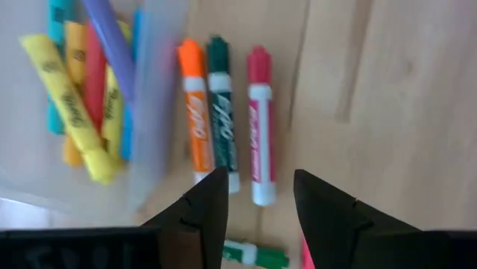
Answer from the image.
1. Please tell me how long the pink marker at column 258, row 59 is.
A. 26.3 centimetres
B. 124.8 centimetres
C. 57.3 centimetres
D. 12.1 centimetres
D
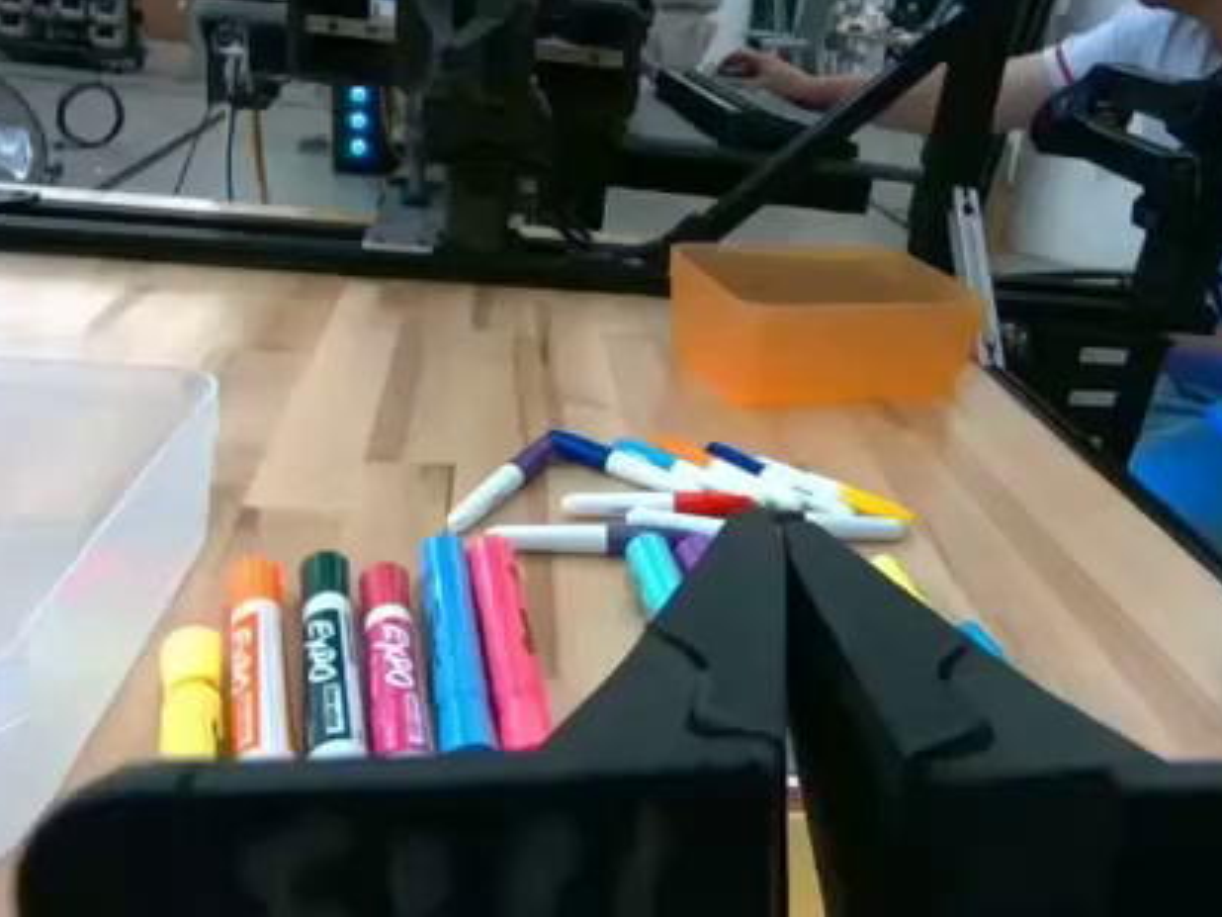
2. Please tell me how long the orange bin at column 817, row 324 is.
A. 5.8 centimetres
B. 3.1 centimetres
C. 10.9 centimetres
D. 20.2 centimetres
D
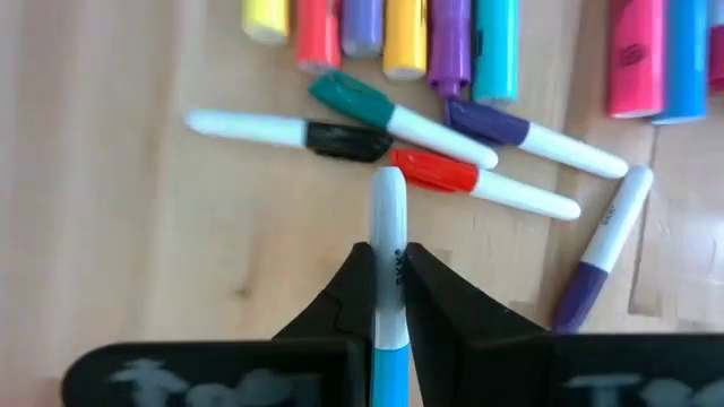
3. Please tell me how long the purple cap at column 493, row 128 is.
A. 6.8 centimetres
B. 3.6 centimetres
B
